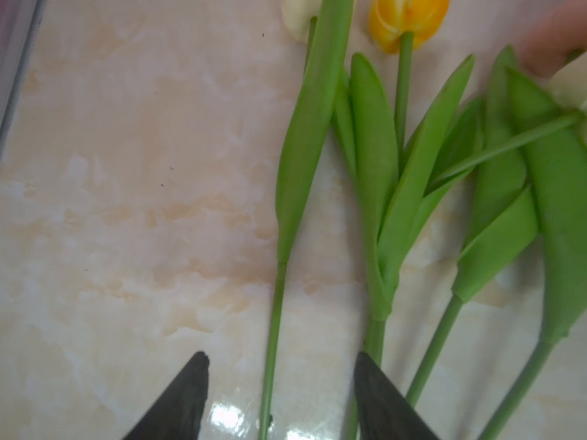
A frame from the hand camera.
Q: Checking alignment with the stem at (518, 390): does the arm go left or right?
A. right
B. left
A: A
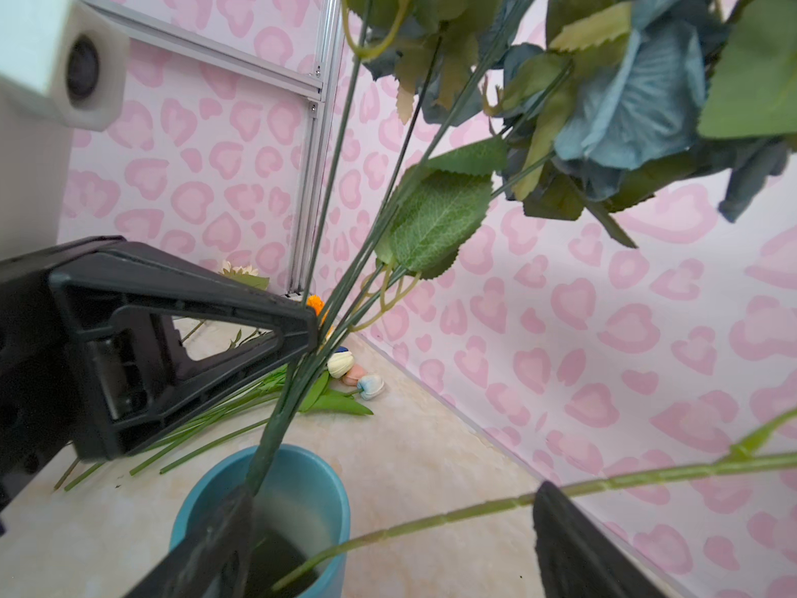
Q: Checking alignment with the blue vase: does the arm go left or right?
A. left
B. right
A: A
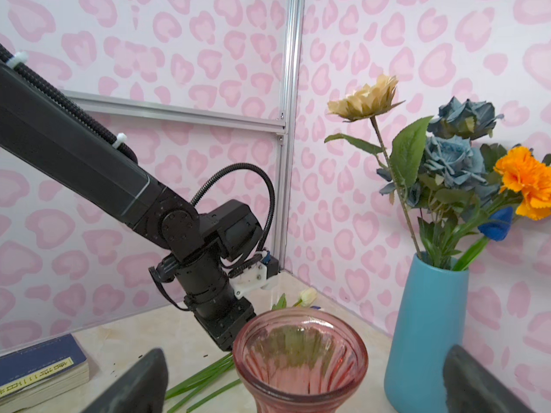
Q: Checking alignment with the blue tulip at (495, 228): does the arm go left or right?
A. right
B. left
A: A
